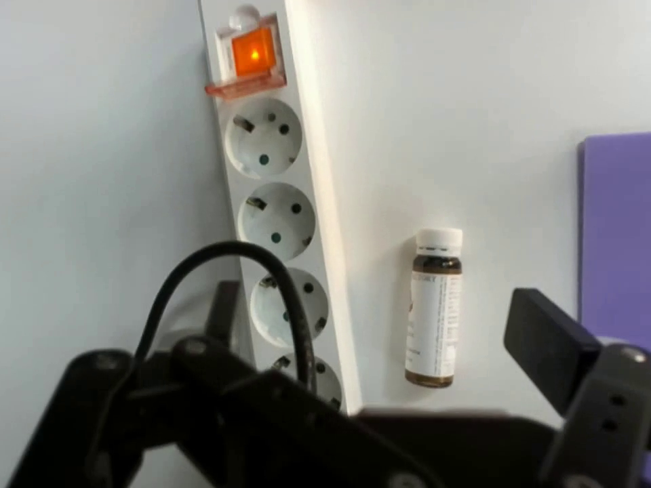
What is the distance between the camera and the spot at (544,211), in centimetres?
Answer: approx. 25.8 cm
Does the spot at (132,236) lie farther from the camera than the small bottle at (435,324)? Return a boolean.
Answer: true
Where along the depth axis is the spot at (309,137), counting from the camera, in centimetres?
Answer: approx. 24.8 cm
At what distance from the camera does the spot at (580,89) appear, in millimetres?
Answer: approx. 253 mm
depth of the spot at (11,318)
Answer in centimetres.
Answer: approx. 33.0 cm
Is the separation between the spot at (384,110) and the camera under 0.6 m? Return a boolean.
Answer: true
